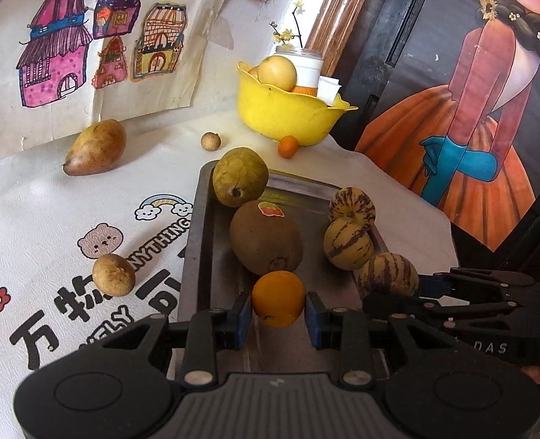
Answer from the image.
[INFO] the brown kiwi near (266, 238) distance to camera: 7.3 inches
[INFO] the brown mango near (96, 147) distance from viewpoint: 8.4 inches
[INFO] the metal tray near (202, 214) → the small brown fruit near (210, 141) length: 5.9 inches
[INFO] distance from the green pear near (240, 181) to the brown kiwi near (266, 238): 2.8 inches
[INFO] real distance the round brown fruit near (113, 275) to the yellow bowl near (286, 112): 12.7 inches
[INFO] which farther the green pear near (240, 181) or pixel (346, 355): the green pear near (240, 181)
